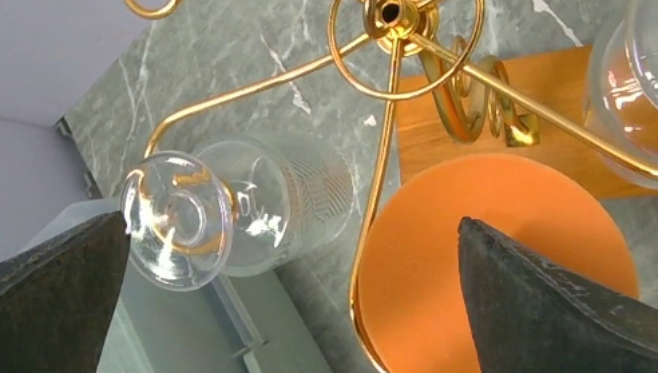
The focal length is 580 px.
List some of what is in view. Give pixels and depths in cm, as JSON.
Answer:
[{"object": "gold rack", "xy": [403, 10], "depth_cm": 19.1}]

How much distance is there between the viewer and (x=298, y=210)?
26.9 centimetres

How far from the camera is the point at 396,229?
172mm

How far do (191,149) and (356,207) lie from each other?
0.21m

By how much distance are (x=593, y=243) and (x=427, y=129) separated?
367 mm

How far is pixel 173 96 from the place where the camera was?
25.55 inches

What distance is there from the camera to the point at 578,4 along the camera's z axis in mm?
472

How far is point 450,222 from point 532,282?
2.69 inches

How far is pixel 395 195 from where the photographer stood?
17.2 centimetres

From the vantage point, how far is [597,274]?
154mm

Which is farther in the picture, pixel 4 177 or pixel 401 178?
pixel 4 177

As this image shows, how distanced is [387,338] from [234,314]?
31.8 centimetres

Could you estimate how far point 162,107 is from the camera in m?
0.66

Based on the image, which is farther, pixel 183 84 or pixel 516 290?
pixel 183 84

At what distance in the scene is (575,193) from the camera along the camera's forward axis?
0.16m

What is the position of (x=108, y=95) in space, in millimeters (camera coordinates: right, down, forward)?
(-269, -111, 692)

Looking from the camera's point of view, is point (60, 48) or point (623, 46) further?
point (60, 48)

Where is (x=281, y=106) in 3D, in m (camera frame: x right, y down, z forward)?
(-0.049, -0.083, 0.589)
